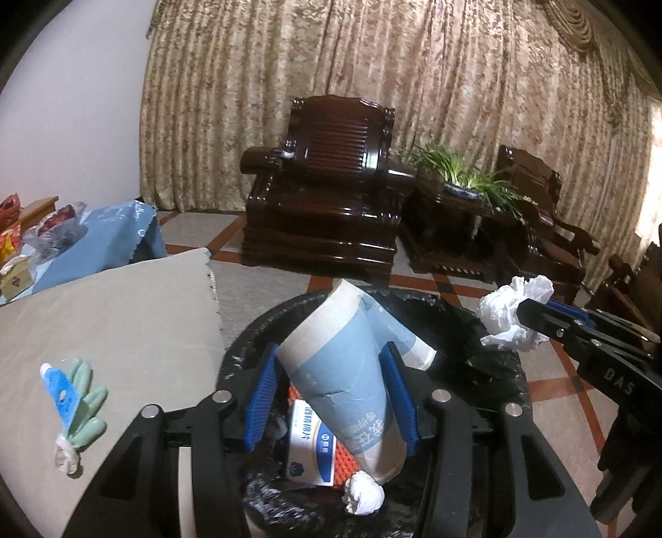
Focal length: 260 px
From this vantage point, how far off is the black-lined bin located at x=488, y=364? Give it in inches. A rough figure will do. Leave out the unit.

10

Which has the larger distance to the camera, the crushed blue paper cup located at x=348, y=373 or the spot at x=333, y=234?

spot at x=333, y=234

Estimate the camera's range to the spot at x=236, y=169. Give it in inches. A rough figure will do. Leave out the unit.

72

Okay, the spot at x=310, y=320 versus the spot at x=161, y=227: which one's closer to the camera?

spot at x=310, y=320

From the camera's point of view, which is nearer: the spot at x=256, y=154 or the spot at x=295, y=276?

spot at x=256, y=154

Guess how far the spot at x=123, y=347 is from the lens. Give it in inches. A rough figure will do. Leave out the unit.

10

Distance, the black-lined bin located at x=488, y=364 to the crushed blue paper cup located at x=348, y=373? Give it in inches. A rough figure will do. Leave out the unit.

10

